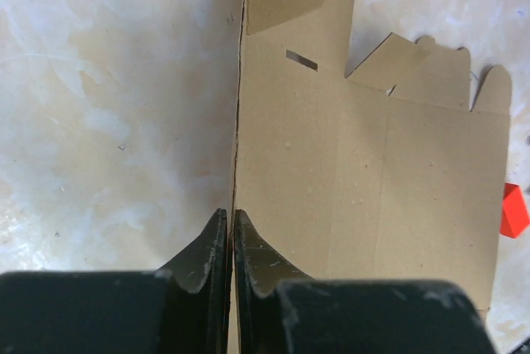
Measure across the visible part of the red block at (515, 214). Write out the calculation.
True size ≈ 4.9 cm
Endpoints: (513, 238), (519, 187)
Size in the image = √((519 − 513)² + (238 − 187)²) = 51 px
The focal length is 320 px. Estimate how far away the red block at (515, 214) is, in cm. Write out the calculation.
Distance from the camera = focal length × true size / size in the image = 320 × 4.9 / 51 = 30.7 cm
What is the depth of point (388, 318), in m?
0.030
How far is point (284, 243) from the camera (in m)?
0.220
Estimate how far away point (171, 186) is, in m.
0.202
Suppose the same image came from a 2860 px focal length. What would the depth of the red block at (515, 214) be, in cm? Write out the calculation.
Distance from the camera = focal length × true size / size in the image = 2860 × 4.9 / 51 = 274.8 cm
